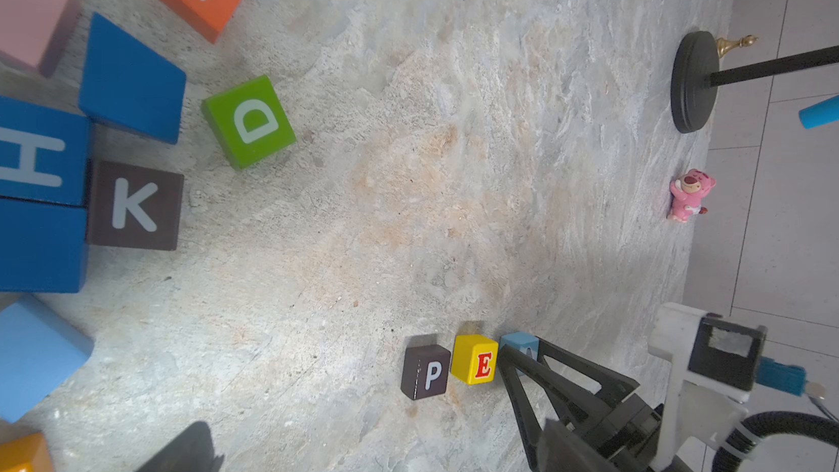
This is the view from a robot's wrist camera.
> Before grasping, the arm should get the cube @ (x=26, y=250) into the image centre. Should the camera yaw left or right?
left
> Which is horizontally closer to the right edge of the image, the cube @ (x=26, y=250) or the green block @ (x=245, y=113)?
the green block
